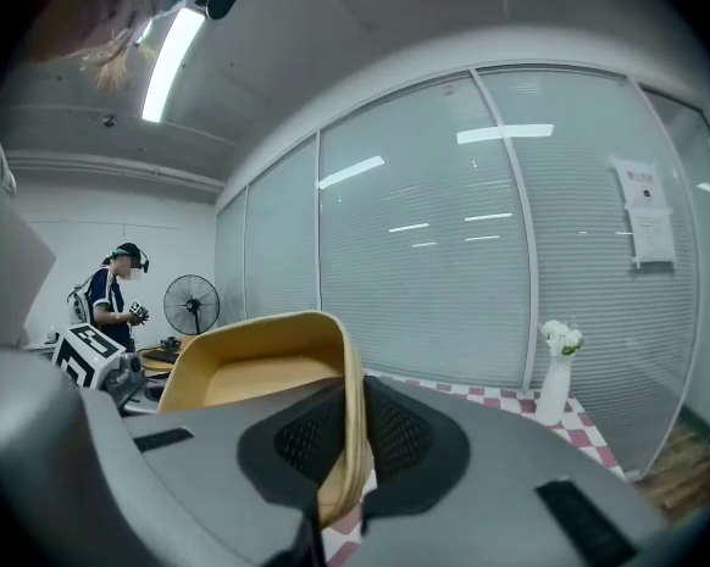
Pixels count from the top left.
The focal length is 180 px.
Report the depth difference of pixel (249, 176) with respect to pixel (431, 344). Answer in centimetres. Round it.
95
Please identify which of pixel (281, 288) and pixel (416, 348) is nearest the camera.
pixel (416, 348)
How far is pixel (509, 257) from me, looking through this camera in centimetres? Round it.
59
